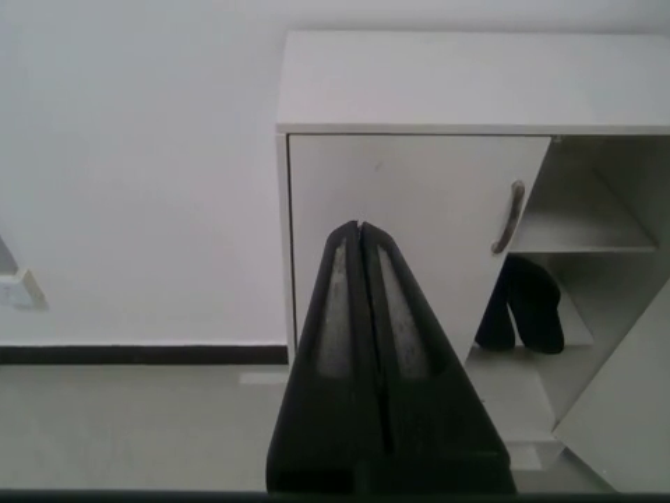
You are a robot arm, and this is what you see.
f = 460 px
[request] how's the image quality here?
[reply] a bit soft and dim
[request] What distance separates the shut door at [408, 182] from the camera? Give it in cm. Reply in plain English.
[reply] The shut door at [408, 182] sits about 49.3 centimeters away.
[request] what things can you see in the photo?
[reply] a white cabinet with shelves and a metal handle, some dark items on a shelf, a white wall with a black skirting board, a grey floor and the black gripper.
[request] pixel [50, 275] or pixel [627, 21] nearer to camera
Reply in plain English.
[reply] That would be pixel [627, 21].
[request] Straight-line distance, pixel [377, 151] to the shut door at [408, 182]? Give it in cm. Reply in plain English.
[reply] About 5.3 centimeters apart.
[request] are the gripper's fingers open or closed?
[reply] they're closed, with the tips together.
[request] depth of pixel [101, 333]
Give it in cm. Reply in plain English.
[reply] Roughly 108.8 centimeters from the viewpoint.
